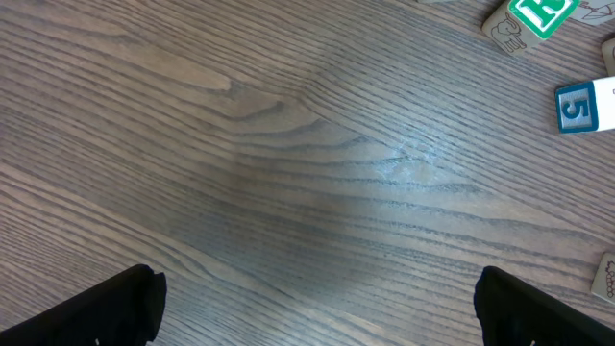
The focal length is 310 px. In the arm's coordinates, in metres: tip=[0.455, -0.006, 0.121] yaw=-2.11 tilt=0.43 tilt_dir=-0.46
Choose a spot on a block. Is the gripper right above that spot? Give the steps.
Block: pixel (583, 100)
Spot straight below the gripper: (313, 217)
Error right in the picture: about 0.161 m
Error up in the picture: about 0.078 m
Picture right, in the arm's axes = (cos(yaw), sin(yaw)) = (cos(-2.11), sin(-2.11)) = (-0.513, -0.858)
Picture up, in the arm's axes = (-sin(yaw), cos(yaw)) = (0.858, -0.513)
Move = error right * picture right + error up * picture up = 0.161 * (-0.513, -0.858) + 0.078 * (0.858, -0.513) = (-0.016, -0.178) m
Target = tip + move = (0.455, -0.006) + (-0.016, -0.178) = (0.439, -0.184) m
Length of the move = sqrt((-0.016)^2 + (-0.178)^2) = 0.179 m
Lined up (within 0.02 m)? 0.179 >= 0.02, so no
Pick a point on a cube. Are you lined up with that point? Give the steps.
Cube: pixel (594, 15)
Spot straight below the gripper: (313, 217)
Error right in the picture: about 0.176 m
Error up in the picture: about 0.133 m
Picture right, in the arm's axes = (cos(yaw), sin(yaw)) = (cos(-2.11), sin(-2.11)) = (-0.513, -0.858)
Picture up, in the arm's axes = (-sin(yaw), cos(yaw)) = (0.858, -0.513)
Move = error right * picture right + error up * picture up = 0.176 * (-0.513, -0.858) + 0.133 * (0.858, -0.513) = (0.024, -0.219) m
Target = tip + move = (0.455, -0.006) + (0.024, -0.219) = (0.479, -0.225) m
Length of the move = sqrt(0.024^2 + (-0.219)^2) = 0.220 m
Lined up (within 0.02 m)? 0.220 >= 0.02, so no
